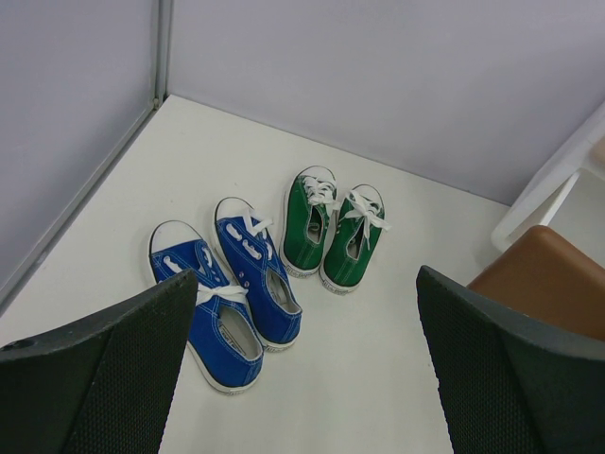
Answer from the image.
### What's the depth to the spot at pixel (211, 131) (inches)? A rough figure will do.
30 in

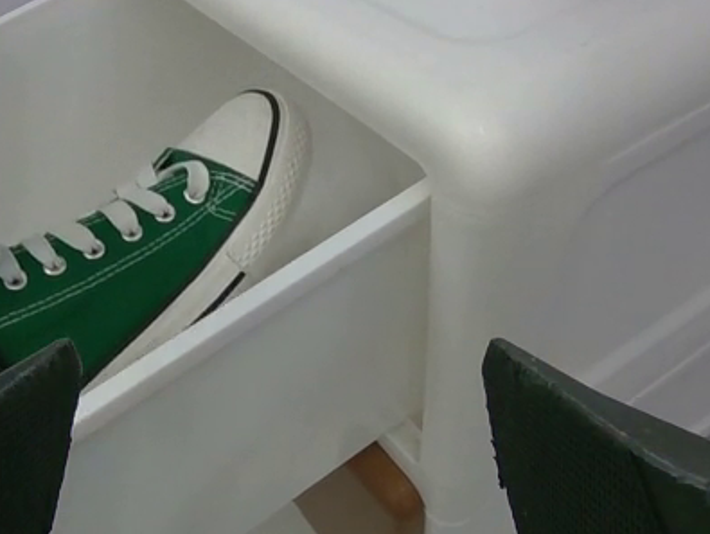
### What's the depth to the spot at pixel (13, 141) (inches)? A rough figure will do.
17 in

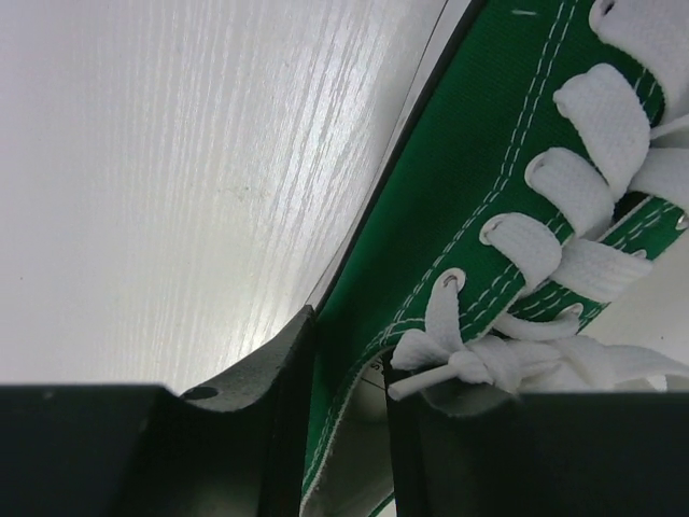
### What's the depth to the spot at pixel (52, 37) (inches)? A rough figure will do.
6 in

